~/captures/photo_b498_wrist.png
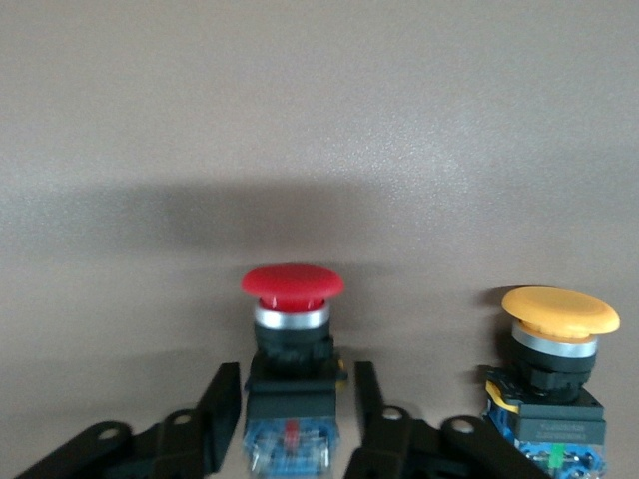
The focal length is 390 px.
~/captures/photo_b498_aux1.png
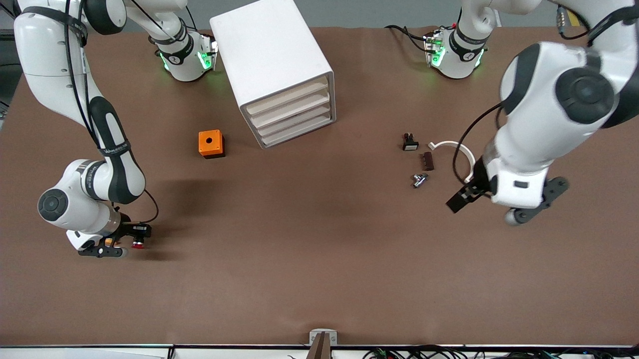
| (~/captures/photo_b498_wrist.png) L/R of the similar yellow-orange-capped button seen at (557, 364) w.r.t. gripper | right |
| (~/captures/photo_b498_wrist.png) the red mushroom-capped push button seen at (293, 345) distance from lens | 0.14 m |
